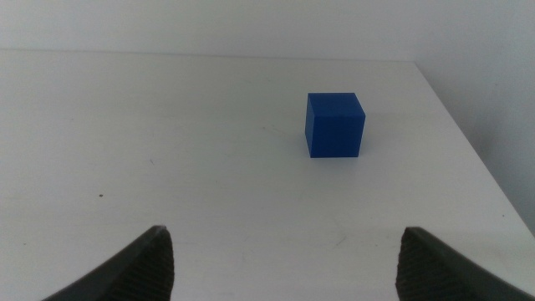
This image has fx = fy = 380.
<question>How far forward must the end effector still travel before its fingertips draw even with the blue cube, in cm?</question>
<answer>26.3 cm.</answer>
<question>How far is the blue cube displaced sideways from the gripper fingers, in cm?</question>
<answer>6.2 cm right.</answer>
